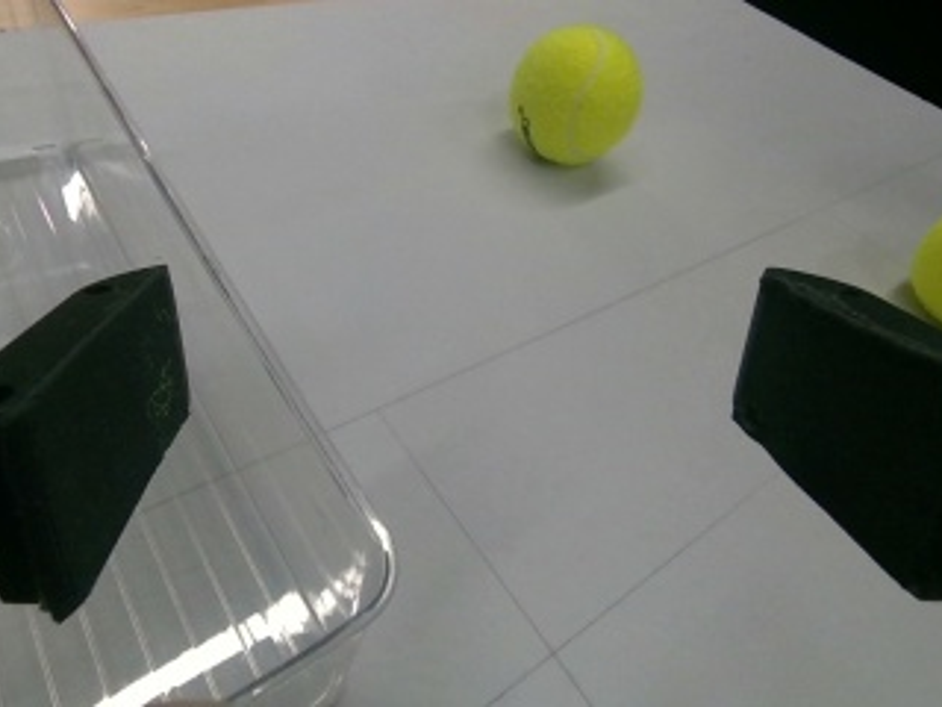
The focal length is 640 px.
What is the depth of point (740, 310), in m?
0.290
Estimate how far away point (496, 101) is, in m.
0.373
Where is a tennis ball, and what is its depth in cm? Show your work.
Position in the image: (575, 107)
Edge pixels: (510, 95), (640, 95)
Apparent span = 640 − 510 = 130 px
True span ≈ 6.2 cm
Depth = focal length × true span / apparent span = 640 × 6.2 / 130 = 30.5 cm
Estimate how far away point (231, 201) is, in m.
0.270
